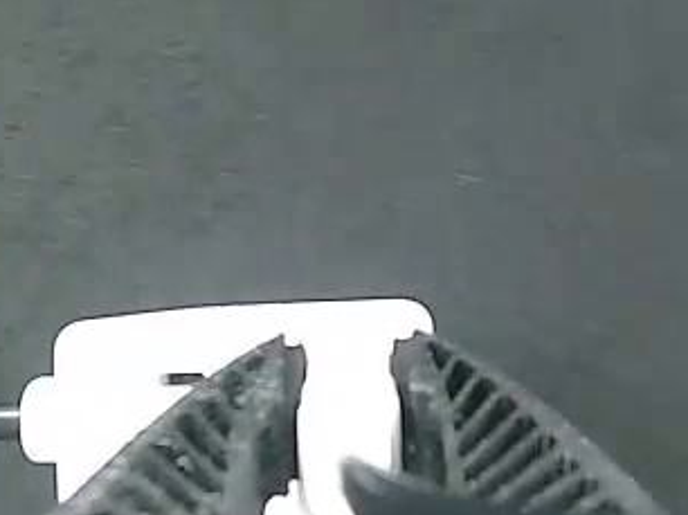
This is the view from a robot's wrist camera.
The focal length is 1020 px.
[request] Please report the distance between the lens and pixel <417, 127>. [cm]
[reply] Roughly 22.8 cm
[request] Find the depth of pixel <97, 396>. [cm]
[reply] Roughly 12.8 cm
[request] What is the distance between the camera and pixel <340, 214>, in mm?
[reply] Roughly 218 mm
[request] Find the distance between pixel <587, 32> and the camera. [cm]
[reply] Roughly 24.1 cm
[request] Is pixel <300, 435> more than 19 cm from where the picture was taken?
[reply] No
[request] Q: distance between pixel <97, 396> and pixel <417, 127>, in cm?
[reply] Roughly 12.0 cm
